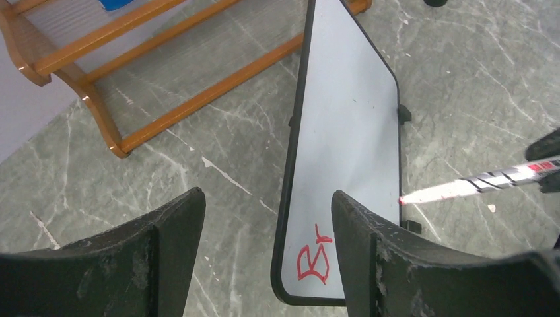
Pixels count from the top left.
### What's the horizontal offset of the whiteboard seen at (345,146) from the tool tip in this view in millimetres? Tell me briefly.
About 65 millimeters to the right.

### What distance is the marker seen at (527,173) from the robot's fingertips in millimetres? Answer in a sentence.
Distance is 127 millimeters.

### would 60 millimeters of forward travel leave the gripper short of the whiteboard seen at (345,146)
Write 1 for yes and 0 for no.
1

